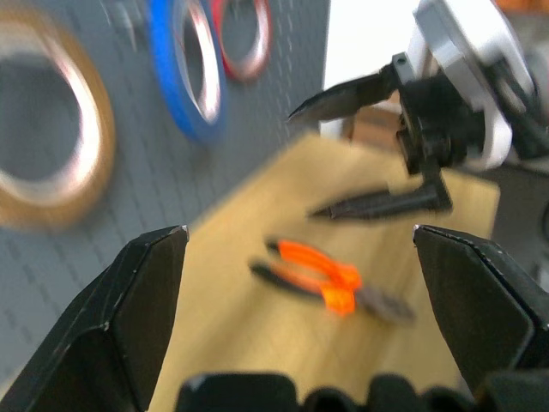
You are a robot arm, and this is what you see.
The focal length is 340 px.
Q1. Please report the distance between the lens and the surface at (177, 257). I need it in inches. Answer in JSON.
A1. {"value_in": 3.8}

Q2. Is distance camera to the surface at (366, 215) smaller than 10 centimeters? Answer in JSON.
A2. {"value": false}

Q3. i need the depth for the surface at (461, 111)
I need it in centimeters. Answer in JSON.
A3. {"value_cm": 17.2}

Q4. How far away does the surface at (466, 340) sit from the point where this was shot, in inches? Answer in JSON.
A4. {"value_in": 3.1}

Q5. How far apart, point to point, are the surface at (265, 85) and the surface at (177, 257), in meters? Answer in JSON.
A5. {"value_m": 0.375}

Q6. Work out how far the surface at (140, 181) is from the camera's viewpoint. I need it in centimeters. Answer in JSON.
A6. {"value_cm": 30.1}

